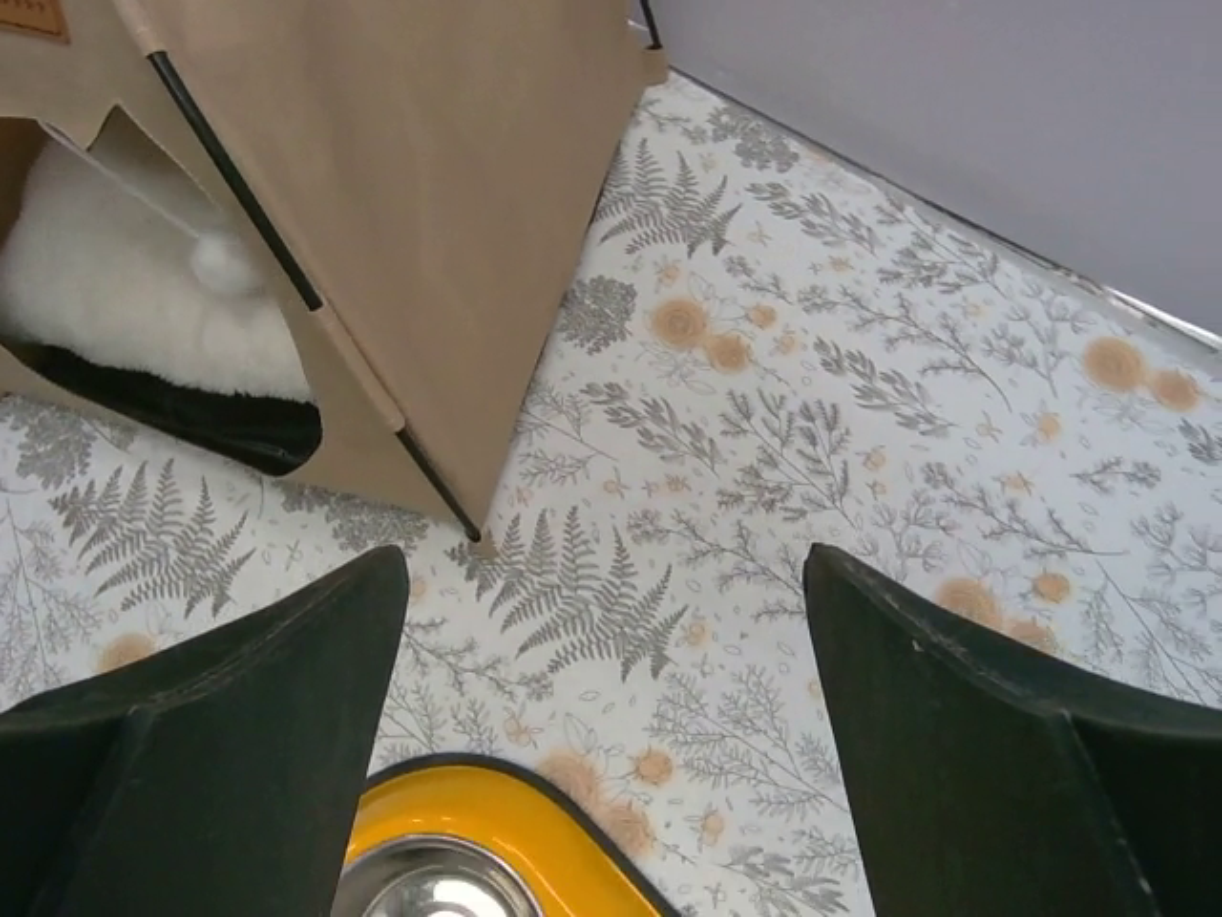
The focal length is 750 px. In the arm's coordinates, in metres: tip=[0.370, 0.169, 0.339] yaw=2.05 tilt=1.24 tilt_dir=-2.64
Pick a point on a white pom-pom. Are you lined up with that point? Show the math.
White pom-pom: at (226, 258)
Going straight down, the gripper lands at: (645, 693)
Gap right in the image ≈ -0.217 m
Gap up in the image ≈ 0.209 m
Image right, in the arm's axes = (cos(yaw), sin(yaw)) = (cos(2.05), sin(2.05)) = (-0.461, 0.887)
Image up, in the arm's axes = (-sin(yaw), cos(yaw)) = (-0.887, -0.461)
Move = gap right · image right + gap up · image up = -0.217 · (-0.461, 0.887) + 0.209 · (-0.887, -0.461) = (-0.085, -0.289) m
New position = tip + move = (0.370, 0.169) + (-0.085, -0.289) = (0.285, -0.120) m
Length of the move = √((-0.085)² + (-0.289)²) = 0.301 m
Lined up (within 0.02 m)? 0.301 ≥ 0.02, so no
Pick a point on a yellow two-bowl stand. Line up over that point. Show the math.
Yellow two-bowl stand: at (459, 803)
Going straight down, the gripper lands at: (645, 693)
Gap right in the image ≈ -0.101 m
Gap up in the image ≈ -0.060 m
Image right, in the arm's axes = (cos(yaw), sin(yaw)) = (cos(2.05), sin(2.05)) = (-0.461, 0.887)
Image up, in the arm's axes = (-sin(yaw), cos(yaw)) = (-0.887, -0.461)
Move = gap right · image right + gap up · image up = -0.101 · (-0.461, 0.887) + (-0.060) · (-0.887, -0.461) = (0.100, -0.062) m
New position = tip + move = (0.370, 0.169) + (0.100, -0.062) = (0.470, 0.107) m
Length of the move = √(0.100² + (-0.062)²) = 0.118 m
Already lined up (within 0.02 m)? 0.118 ≥ 0.02, so no
